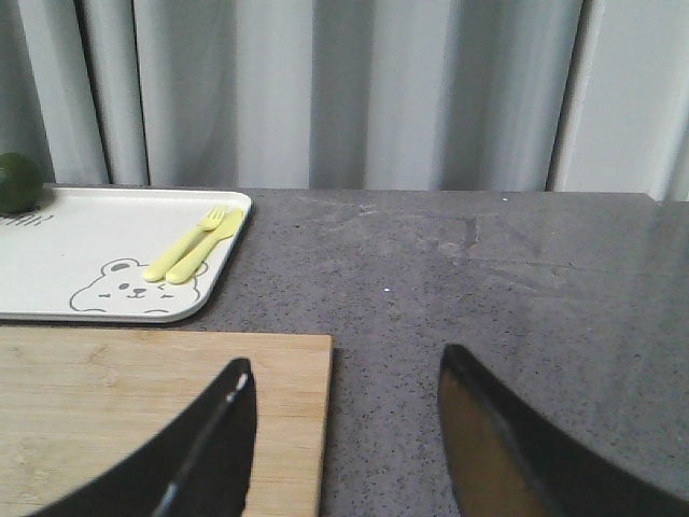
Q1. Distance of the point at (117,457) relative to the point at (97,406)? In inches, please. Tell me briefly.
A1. About 1.9 inches apart.

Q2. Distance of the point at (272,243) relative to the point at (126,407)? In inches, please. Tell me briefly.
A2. About 10.3 inches apart.

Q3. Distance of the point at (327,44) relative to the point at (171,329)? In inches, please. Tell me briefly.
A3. About 15.6 inches apart.

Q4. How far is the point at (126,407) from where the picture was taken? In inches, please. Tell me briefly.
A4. 13.6 inches, roughly.

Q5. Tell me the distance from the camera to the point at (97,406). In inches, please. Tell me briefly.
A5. 13.7 inches from the camera.

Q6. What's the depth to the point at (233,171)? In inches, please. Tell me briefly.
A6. 30.0 inches from the camera.

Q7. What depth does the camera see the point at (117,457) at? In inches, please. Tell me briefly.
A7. Estimated at 12.3 inches.

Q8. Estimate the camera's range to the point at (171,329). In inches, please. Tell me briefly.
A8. The point at (171,329) sits about 17.4 inches away.

